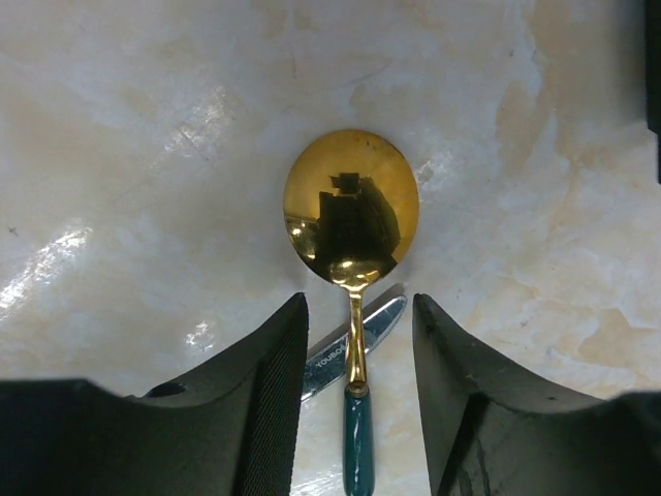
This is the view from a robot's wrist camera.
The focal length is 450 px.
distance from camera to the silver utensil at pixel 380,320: 166 millimeters
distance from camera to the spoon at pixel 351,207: 132 millimeters
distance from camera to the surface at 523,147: 132 millimeters
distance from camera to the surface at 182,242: 145 millimeters
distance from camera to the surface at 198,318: 163 millimeters
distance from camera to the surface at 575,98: 125 millimeters
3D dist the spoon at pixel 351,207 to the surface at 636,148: 93 millimeters
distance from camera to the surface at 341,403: 193 millimeters
